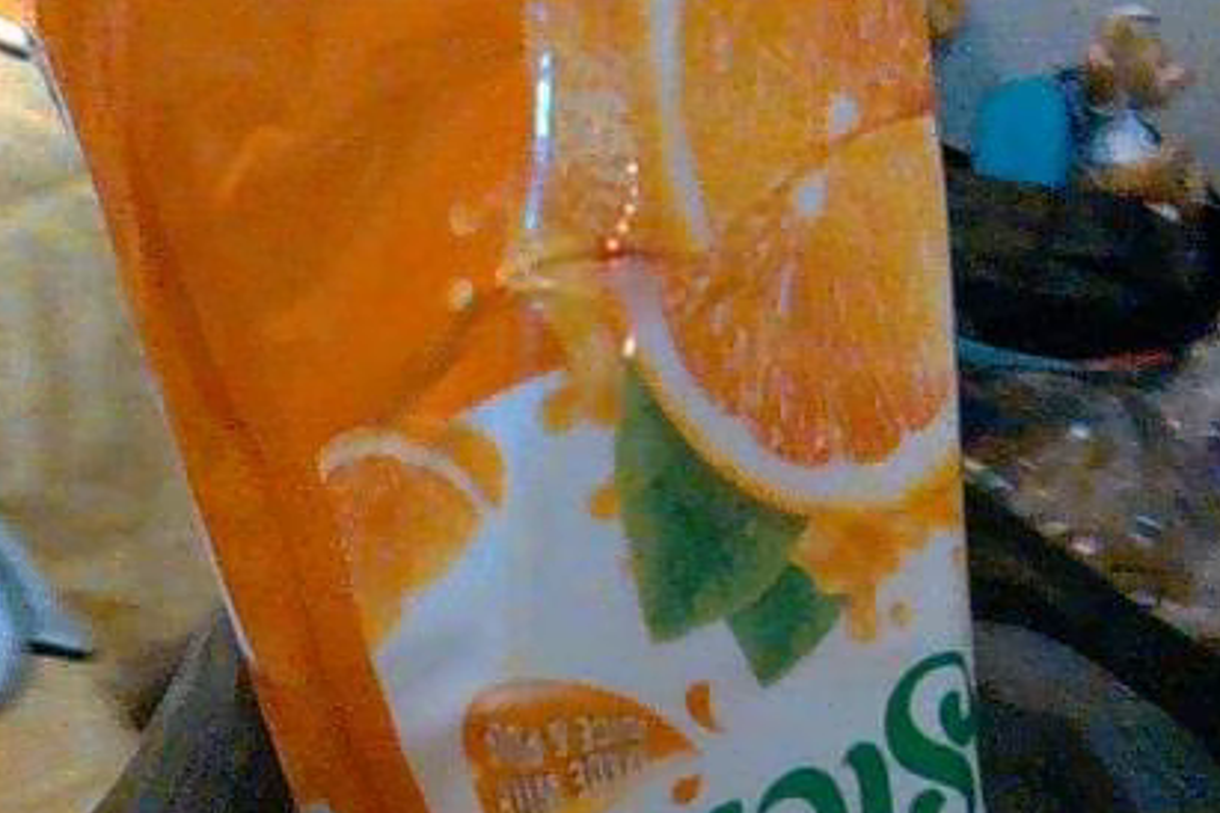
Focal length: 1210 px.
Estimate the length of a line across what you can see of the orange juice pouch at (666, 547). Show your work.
Real size ≈ 4.0 cm
Opposite edges: (229, 593), (961, 517)
Apparent size = sqrt((961 - 229)^2 + (593 - 517)^2) = 736 px
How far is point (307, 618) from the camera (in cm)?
6.1
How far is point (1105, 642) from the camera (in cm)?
67.2
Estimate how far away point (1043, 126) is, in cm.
107.3
